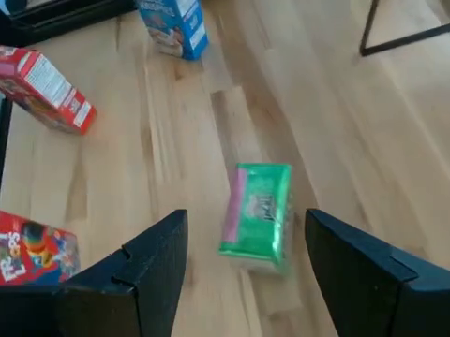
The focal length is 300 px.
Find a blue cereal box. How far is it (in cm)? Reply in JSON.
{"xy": [172, 17], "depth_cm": 38.3}
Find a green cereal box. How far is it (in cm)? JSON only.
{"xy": [256, 238], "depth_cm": 20.3}
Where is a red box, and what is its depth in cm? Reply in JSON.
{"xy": [19, 70], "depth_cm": 32.5}
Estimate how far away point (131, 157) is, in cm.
40.0
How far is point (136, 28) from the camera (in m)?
0.502
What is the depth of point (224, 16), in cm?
47.1
